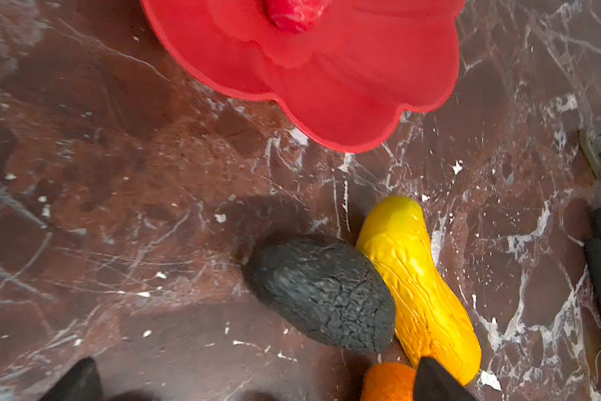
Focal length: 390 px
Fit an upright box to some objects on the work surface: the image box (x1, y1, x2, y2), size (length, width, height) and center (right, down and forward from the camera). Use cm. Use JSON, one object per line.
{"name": "dark green avocado", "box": [245, 236, 396, 353], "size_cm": [8.3, 4.4, 4.8], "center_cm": [0.6, 4.2, 22.1]}

